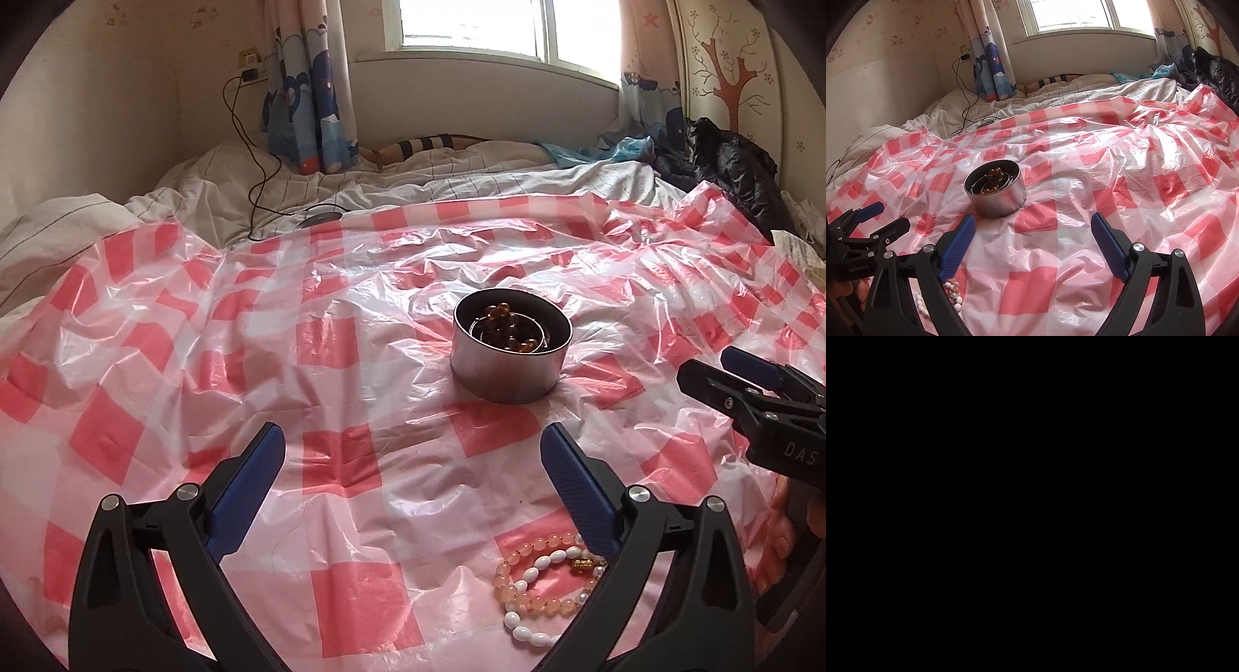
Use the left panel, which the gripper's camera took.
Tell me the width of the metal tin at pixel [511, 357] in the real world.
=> Approximately 8.8 centimeters
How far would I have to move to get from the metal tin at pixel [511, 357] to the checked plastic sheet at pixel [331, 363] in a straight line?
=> Approximately 14.3 centimeters
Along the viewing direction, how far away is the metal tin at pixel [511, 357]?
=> Approximately 21.1 centimeters
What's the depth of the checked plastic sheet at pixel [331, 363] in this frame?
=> Approximately 25.9 centimeters
